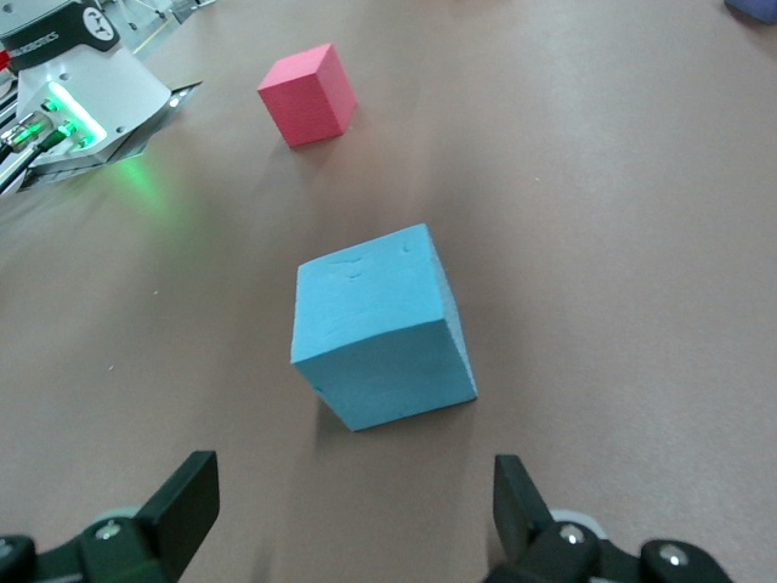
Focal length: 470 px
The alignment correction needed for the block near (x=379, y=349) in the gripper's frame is 0.6 cm right and 3.6 cm up.
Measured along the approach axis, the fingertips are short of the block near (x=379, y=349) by 2.2 cm.
